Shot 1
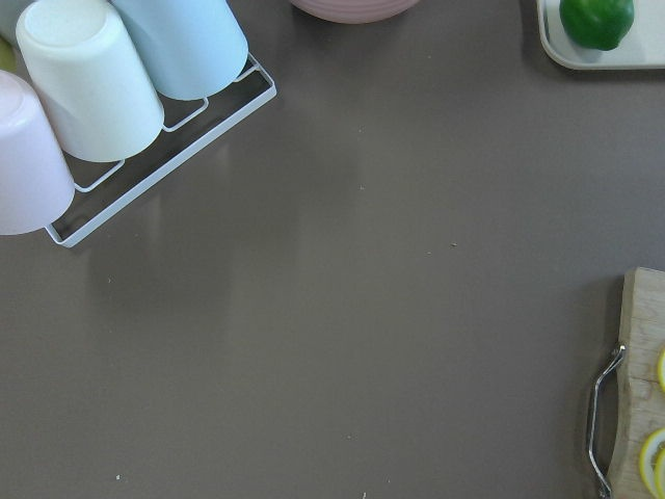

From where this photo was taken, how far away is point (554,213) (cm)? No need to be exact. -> 40 centimeters
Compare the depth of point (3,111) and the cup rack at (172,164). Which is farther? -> the cup rack at (172,164)
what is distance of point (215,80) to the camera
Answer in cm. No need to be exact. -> 33 centimeters
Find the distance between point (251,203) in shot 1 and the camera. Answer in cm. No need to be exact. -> 41 centimeters
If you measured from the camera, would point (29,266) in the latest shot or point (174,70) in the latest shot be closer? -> point (174,70) in the latest shot
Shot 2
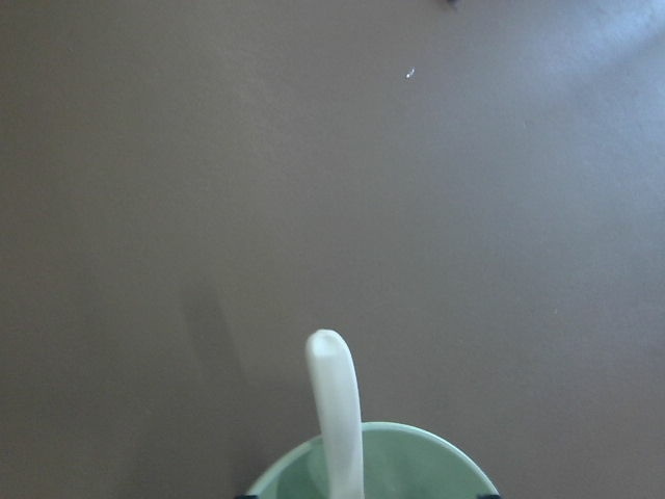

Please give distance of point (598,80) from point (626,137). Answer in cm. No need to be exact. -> 6 centimeters
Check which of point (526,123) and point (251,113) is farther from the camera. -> point (526,123)
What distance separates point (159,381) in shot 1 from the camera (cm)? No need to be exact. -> 38 centimeters
